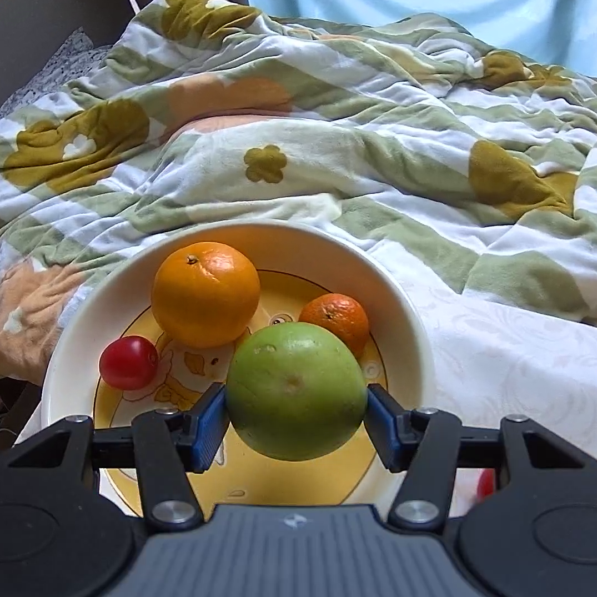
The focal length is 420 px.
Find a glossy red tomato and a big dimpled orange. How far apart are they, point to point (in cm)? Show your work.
Glossy red tomato: pixel (129, 364), depth ~ 20.1 cm
Big dimpled orange: pixel (206, 294), depth ~ 19.7 cm
Offset across the image ~ 5.6 cm
Depth offset = 20.1 - 19.7 = 0.4 cm
Straight-line distance = sqrt(offset across the image**2 + depth offset**2) = sqrt(5.6**2 + 0.4**2) = 5.6 cm
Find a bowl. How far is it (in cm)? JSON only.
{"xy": [411, 336], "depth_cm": 18.5}
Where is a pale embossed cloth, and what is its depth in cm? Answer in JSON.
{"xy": [566, 386], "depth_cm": 18.7}
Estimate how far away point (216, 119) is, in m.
0.673
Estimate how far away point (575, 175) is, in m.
0.533
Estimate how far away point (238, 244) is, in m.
0.245
